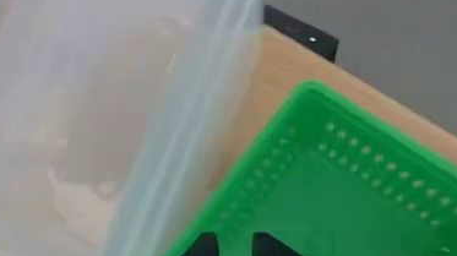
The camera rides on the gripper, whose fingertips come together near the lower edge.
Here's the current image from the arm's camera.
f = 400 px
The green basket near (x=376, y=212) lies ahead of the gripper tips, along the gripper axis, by 10.0 cm.
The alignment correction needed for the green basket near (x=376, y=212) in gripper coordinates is 8.5 cm right and 3.7 cm down.
